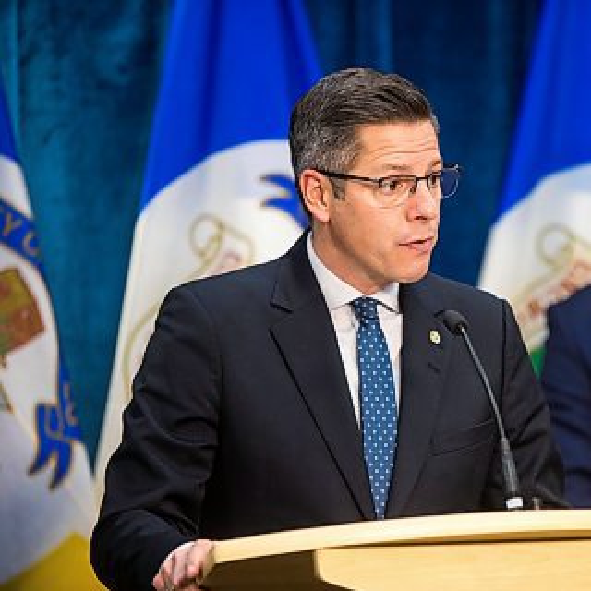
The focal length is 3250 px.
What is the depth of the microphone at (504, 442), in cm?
469.5
